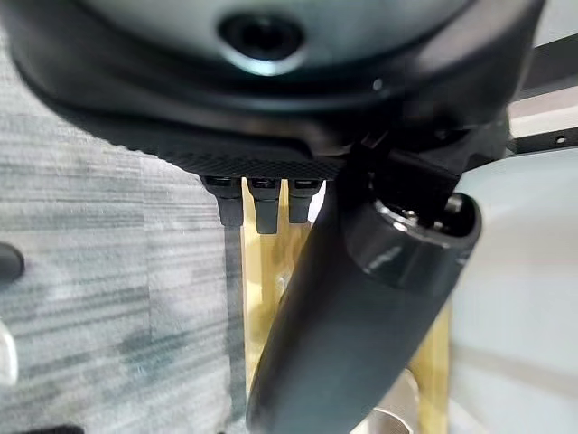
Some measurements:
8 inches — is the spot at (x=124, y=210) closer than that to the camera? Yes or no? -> no
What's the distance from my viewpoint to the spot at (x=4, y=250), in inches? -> 14.6
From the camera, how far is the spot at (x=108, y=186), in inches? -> 17.4
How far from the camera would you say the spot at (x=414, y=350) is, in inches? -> 3.0
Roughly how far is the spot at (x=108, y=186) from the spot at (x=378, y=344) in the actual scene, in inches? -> 20.0
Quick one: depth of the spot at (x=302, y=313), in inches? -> 3.0
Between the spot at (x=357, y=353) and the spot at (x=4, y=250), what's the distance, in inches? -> 20.3
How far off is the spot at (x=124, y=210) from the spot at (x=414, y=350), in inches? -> 20.0
